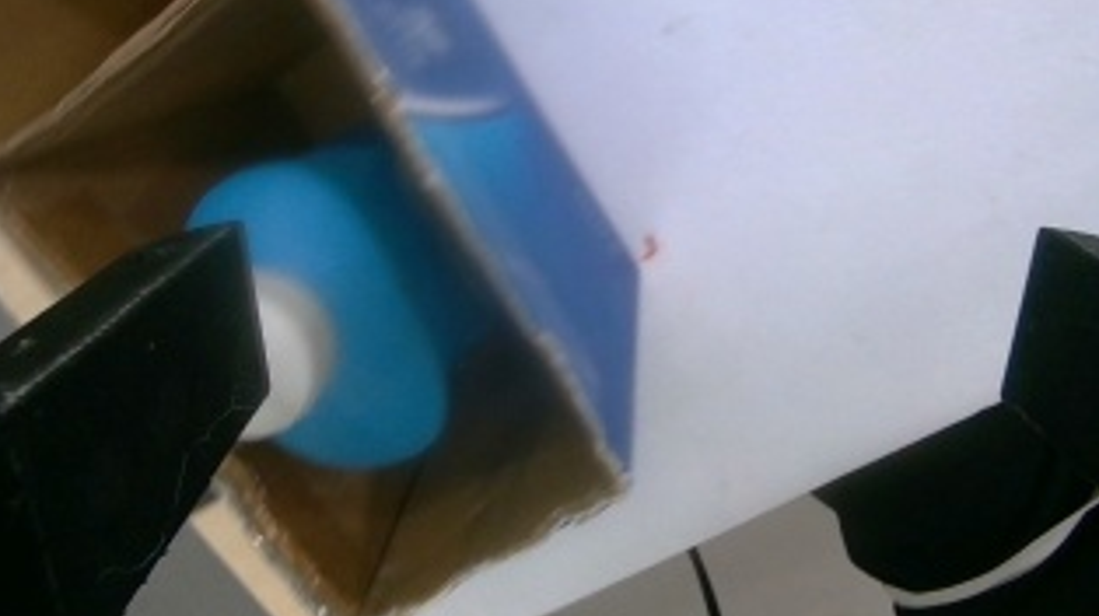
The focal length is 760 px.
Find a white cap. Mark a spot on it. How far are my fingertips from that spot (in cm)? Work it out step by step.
Where the fingertips would meet: pixel (621, 275), depth ≈ 11.4 cm
White cap: pixel (292, 313), depth ≈ 15.3 cm
Ahead = object depth - fingertip depth = 15.3 - 11.4 = 3.9 cm
Right of the fingertips ≈ -6.3 cm
Down from the fingertips ≈ 1.0 cm
Distance = √(ahead² + right² + down²) = √(3.9² + (-6.3)² + 1.0²) = 7.5 cm
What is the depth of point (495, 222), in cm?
18.4
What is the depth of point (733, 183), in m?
0.325
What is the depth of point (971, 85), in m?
0.305
